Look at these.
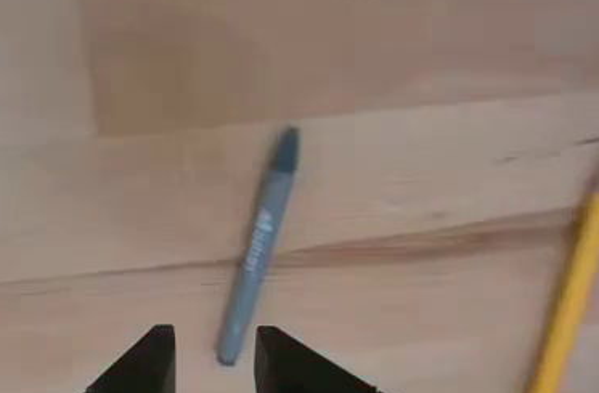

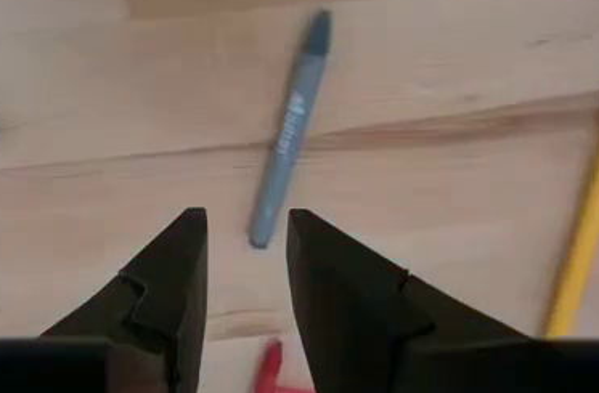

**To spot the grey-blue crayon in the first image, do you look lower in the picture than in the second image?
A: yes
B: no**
A

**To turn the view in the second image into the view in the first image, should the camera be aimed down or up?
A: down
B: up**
B

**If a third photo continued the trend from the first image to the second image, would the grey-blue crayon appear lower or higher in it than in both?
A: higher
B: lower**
A

